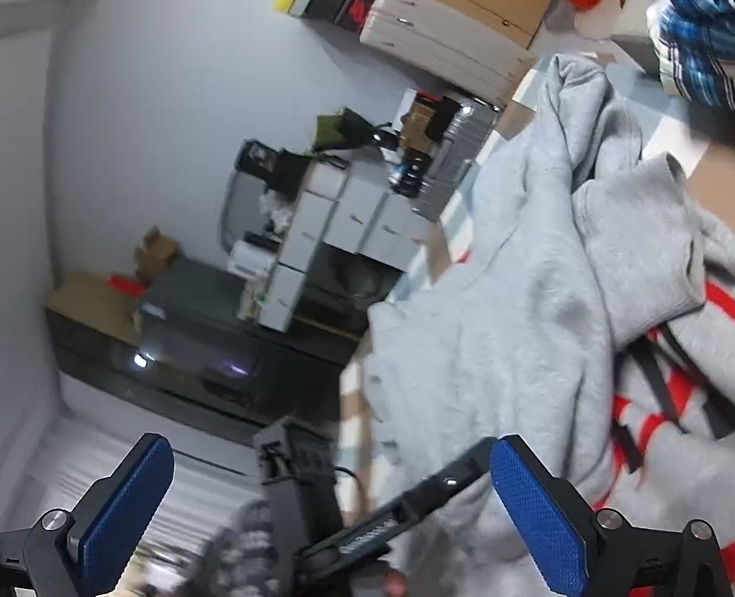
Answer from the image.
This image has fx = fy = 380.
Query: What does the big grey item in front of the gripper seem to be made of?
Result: It seems to be made of soft knit fabric.
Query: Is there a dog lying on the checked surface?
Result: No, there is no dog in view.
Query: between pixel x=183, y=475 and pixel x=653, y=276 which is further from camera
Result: pixel x=183, y=475
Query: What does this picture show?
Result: A tilted view of a room shows a crumpled grey garment on a checked surface, with gripper jaws in front and drawers and assorted clutter behind.
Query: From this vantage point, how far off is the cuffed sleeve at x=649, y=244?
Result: 0.5 feet
